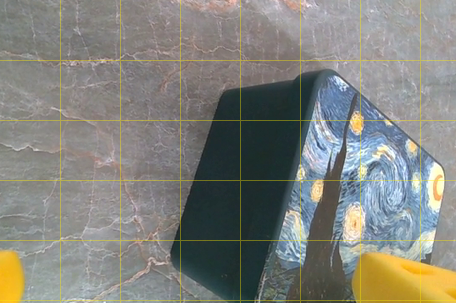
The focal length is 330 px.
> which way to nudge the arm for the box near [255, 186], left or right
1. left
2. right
2.
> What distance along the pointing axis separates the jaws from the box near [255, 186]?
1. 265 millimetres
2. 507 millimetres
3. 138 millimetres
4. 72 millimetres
4.
